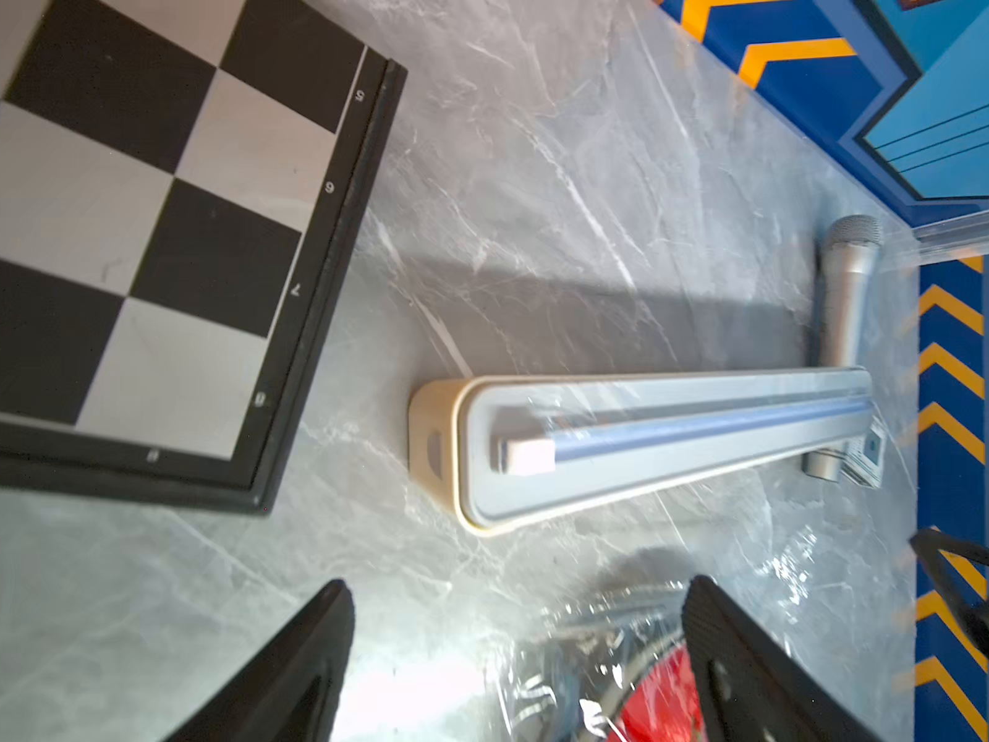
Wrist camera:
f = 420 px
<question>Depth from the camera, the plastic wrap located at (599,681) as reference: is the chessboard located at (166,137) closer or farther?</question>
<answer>closer</answer>
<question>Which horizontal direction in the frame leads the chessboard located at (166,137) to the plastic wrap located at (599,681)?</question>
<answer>right</answer>
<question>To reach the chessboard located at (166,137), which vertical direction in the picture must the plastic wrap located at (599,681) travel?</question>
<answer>up</answer>
